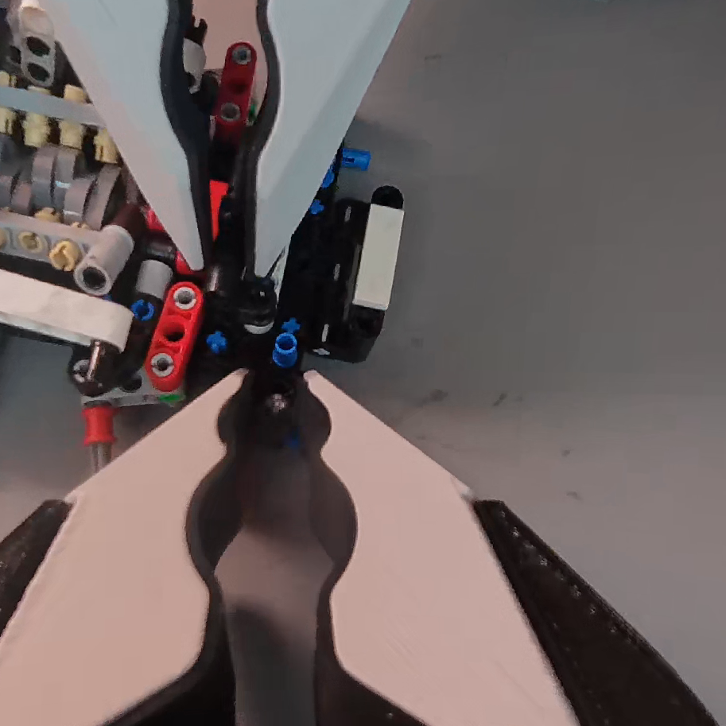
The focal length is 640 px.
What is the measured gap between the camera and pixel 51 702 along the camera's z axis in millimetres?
59

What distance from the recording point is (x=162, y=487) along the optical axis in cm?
9.3

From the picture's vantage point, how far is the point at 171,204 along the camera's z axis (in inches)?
4.88

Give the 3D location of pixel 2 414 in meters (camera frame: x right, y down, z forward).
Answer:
(-0.090, 0.013, 0.148)

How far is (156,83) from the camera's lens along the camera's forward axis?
109 mm

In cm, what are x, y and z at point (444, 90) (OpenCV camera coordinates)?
(2.1, -7.7, 20.3)

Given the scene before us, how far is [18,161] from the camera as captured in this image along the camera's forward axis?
137 millimetres

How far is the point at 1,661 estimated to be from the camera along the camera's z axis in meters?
0.063

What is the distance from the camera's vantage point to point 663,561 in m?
0.165

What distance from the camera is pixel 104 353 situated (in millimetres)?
122

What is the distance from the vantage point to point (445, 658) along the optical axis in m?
0.070
